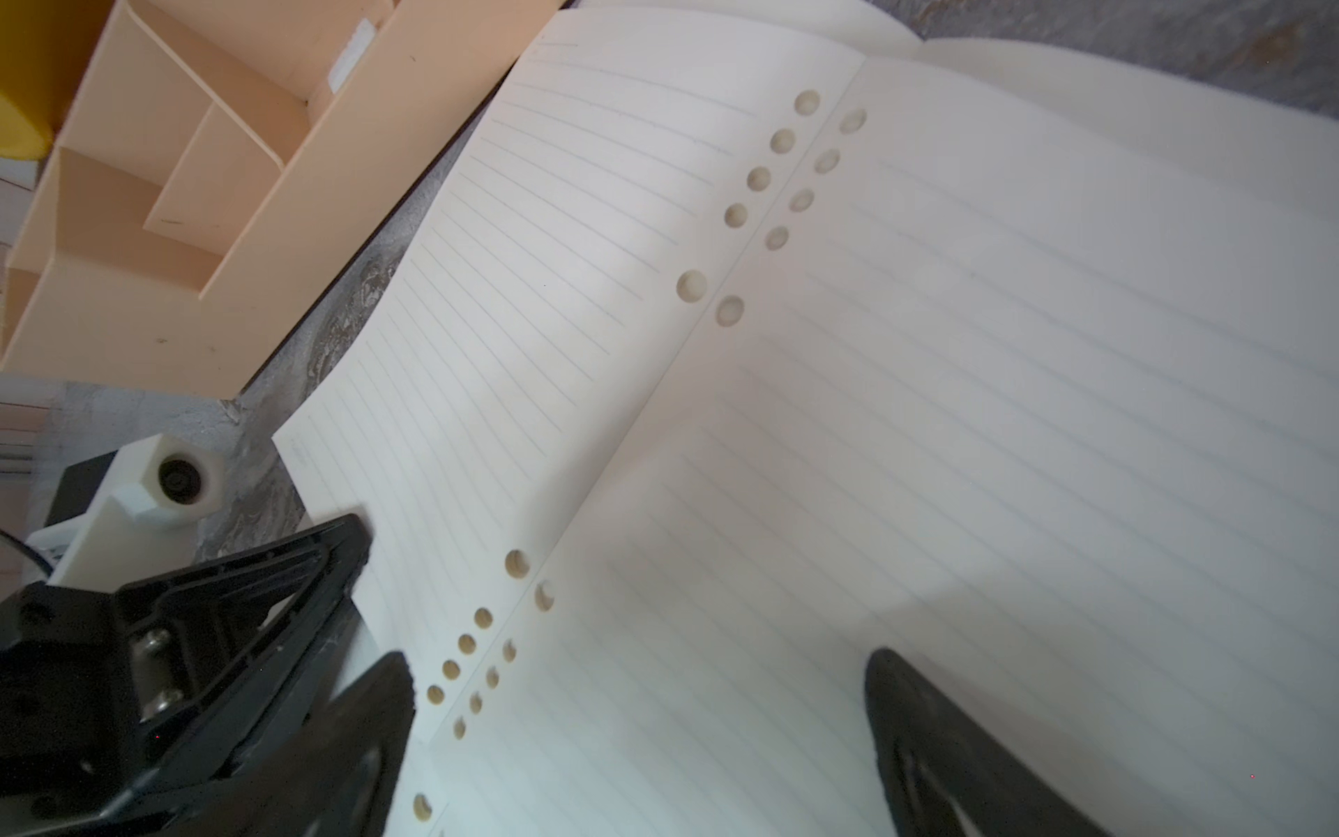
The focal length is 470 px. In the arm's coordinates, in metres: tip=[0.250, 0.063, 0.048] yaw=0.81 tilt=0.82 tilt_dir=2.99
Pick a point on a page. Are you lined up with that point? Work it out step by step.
Page: at (904, 377)
Where the gripper would land if lowered vertically: (708, 643)
Gap right in the image ≈ 0.050 m
Gap up in the image ≈ 0.060 m
Image right, in the arm's axes = (cos(yaw), sin(yaw)) = (cos(0.81), sin(0.81)) = (0.689, 0.724)
Image up, in the arm's axes = (-sin(yaw), cos(yaw)) = (-0.724, 0.689)
Move = gap right × image right + gap up × image up = 0.050 × (0.689, 0.724) + 0.060 × (-0.724, 0.689) = (-0.009, 0.078) m
Goal = tip + move = (0.250, 0.063) + (-0.009, 0.078) = (0.241, 0.141) m
Distance to move = √((-0.009)² + 0.078²) = 0.079 m
Lined up (within 0.02 m)? 0.079 ≥ 0.02, so no
